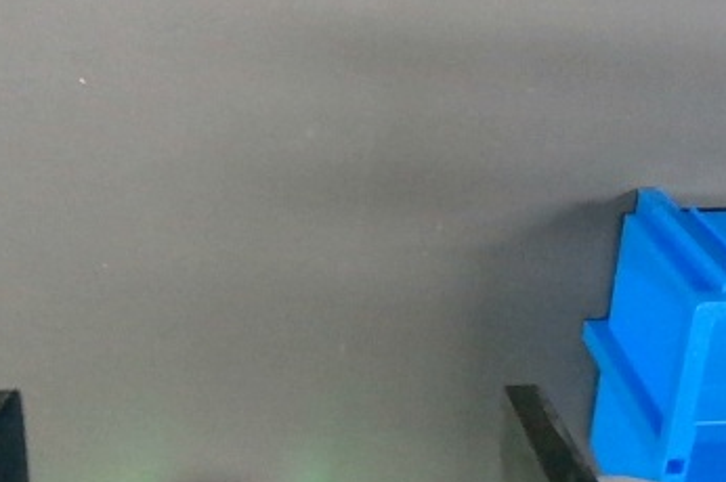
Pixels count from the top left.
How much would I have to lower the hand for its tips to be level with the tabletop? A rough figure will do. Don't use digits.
forty centimetres
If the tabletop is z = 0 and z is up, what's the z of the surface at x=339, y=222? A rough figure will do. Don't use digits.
zero centimetres
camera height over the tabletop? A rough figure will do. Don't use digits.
fifty-three centimetres
